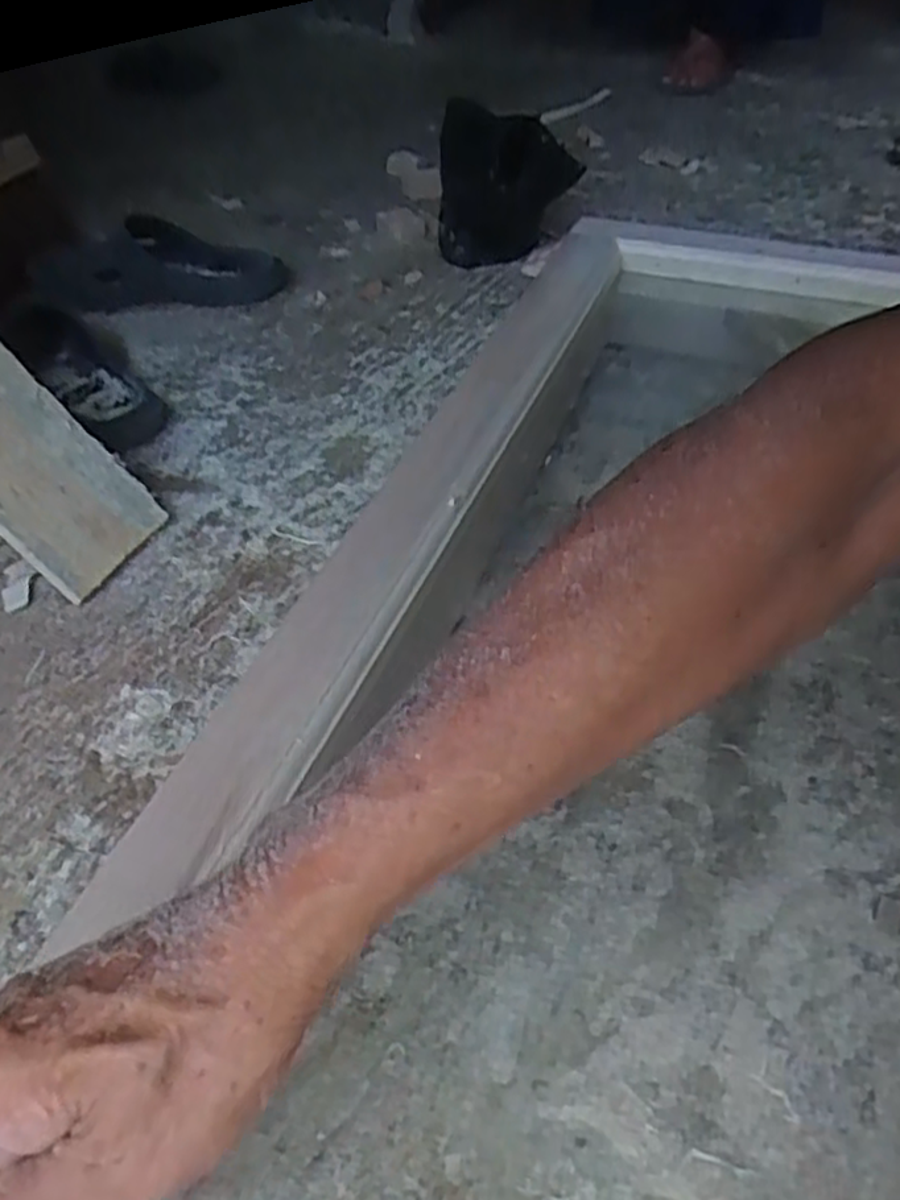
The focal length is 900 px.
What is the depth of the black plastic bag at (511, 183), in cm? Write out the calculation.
Edges: (471, 99), (471, 268)
Physical size: about 18.1 cm
Size in pixels = 268 - 99 = 169 px
Depth = focal length * physical size / size in pixels = 900 * 18.1 / 169 = 96.4 cm
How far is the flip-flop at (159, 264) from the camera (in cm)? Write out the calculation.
Edges: (30, 277), (285, 265)
Physical size: about 27.9 cm
Size in pixels = sqrt((285 - 30)^2 + (277 - 265)^2) = 255 px
Depth = focal length * physical size / size in pixels = 900 * 27.9 / 255 = 98.5 cm
